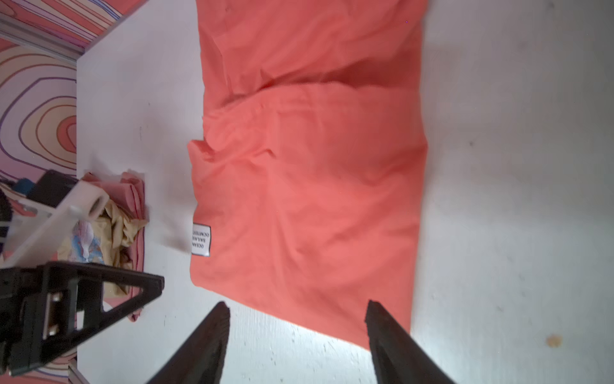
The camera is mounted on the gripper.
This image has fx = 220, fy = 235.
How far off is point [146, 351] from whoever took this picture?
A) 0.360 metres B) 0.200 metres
A) 0.360 metres
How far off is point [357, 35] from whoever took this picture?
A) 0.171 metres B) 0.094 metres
A) 0.171 metres
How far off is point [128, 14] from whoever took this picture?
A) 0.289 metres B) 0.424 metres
B) 0.424 metres
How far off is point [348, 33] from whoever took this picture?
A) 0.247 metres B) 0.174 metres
B) 0.174 metres
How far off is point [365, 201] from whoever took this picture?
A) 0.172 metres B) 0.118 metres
A) 0.172 metres
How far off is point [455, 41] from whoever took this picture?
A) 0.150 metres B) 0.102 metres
A) 0.150 metres
